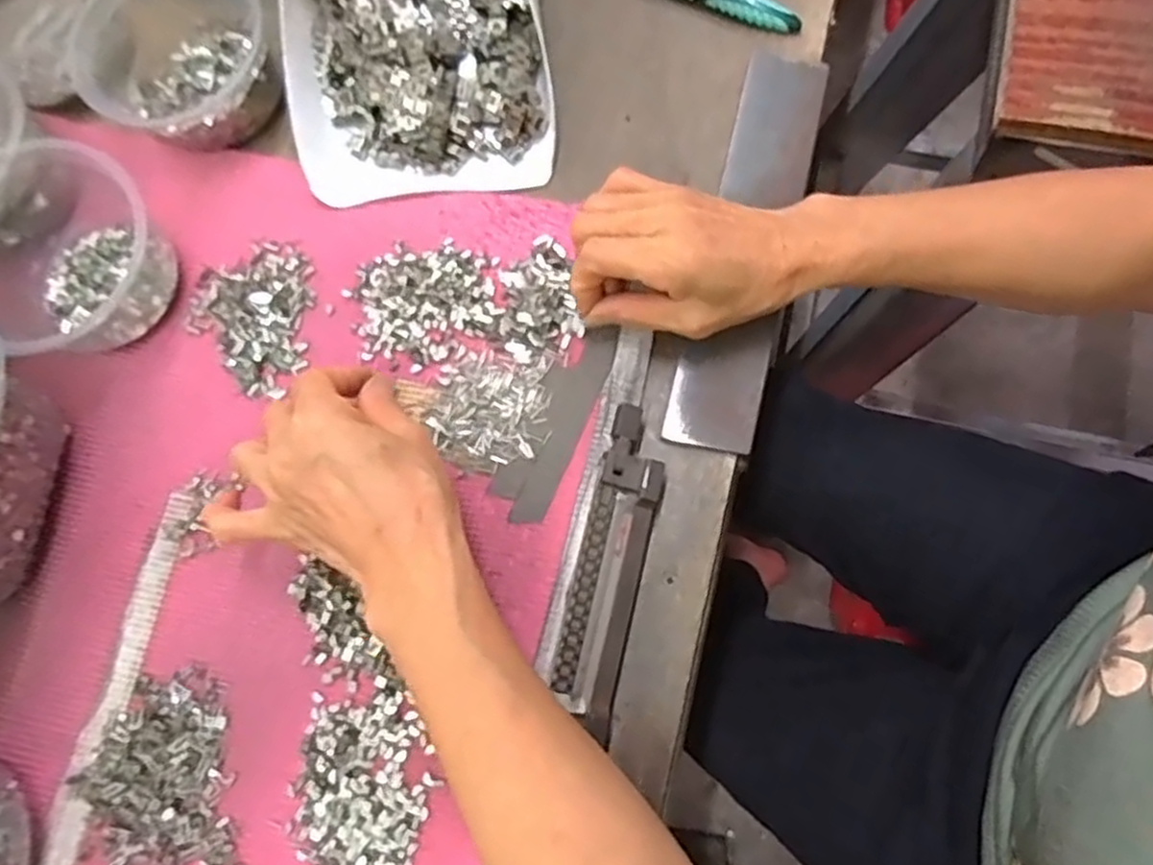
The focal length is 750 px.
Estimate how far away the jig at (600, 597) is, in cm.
38.6
